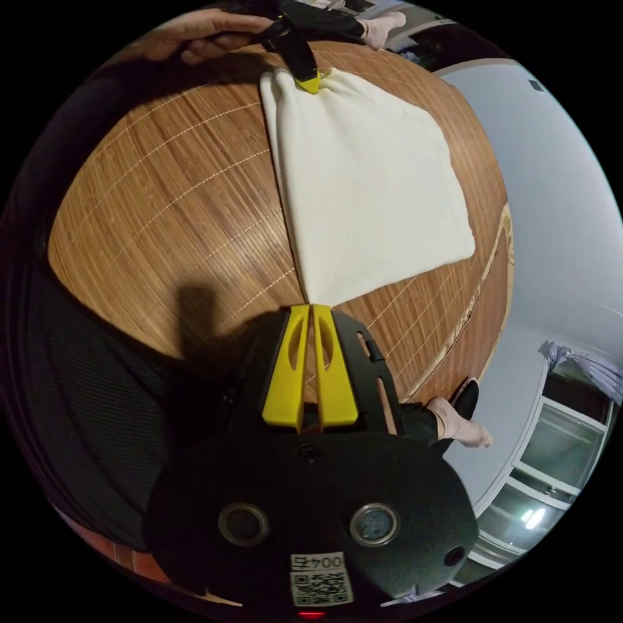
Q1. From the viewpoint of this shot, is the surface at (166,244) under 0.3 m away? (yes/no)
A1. yes

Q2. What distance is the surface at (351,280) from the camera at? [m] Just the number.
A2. 0.235

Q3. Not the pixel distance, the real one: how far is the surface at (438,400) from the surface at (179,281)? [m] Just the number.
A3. 0.782

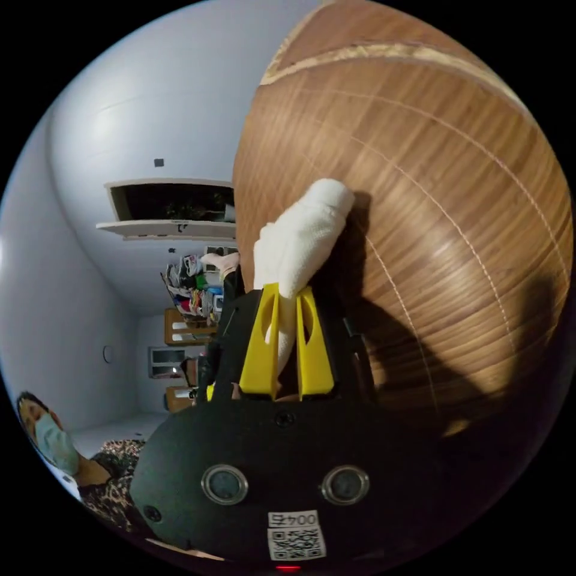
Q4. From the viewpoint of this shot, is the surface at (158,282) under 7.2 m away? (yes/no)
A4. yes

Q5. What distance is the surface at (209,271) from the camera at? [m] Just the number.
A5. 3.232

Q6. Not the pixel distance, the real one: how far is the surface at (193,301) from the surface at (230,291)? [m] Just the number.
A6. 2.945

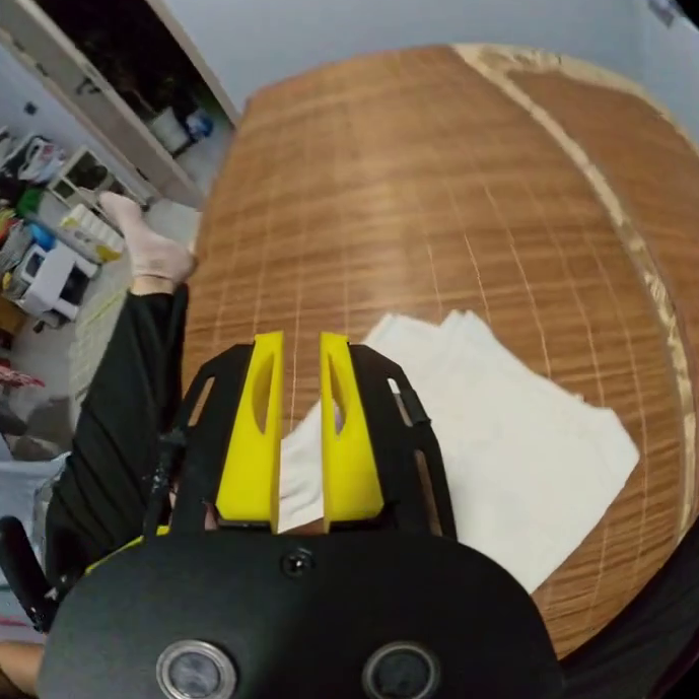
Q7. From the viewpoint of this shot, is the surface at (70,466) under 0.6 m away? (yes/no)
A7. yes

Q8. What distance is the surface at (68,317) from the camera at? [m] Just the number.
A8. 1.914

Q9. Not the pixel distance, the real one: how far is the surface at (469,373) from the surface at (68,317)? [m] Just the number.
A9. 3.362

